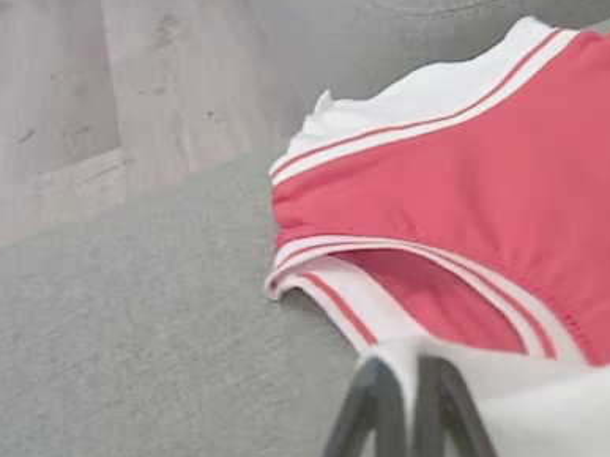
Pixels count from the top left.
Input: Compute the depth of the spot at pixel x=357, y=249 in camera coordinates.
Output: 27.0cm.
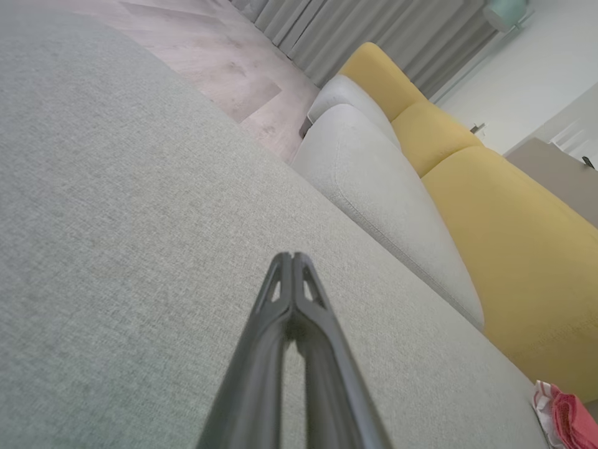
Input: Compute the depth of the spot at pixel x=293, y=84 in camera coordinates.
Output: 258.0cm.
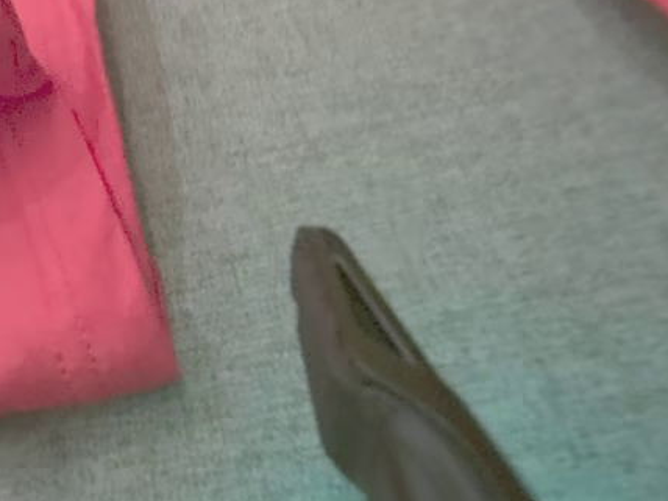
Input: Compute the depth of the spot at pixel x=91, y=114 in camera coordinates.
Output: 14.3cm.
